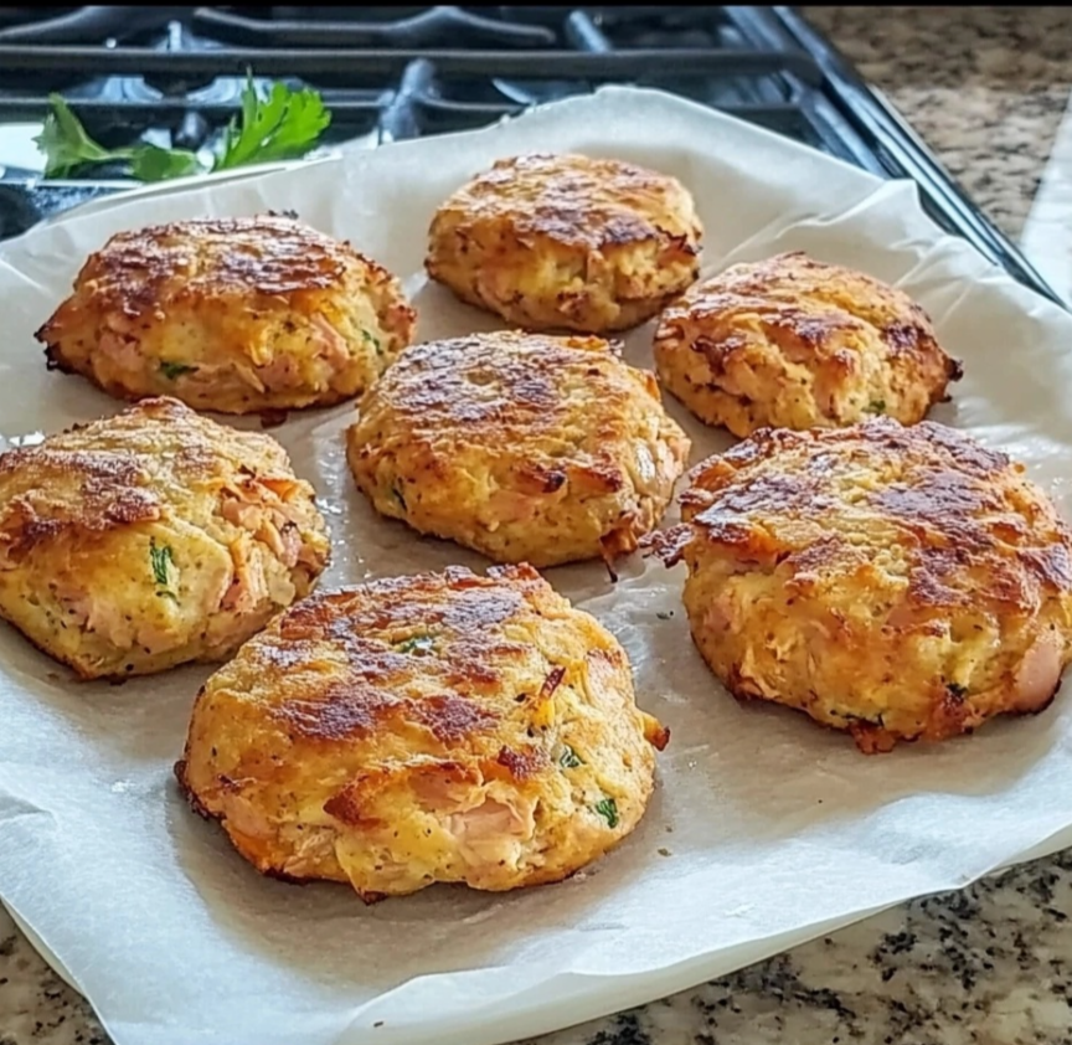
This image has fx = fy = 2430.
Report the depth value at the fresh parsley sprig at (240, 140).
Answer:
~26.1 inches
how long is the fresh parsley sprig at (240, 140) actually, not in the image
Answer:
~3.1 inches
What's your best estimate of how long the crispy fish cake at (424, 737) is?
Answer:
~3.5 inches
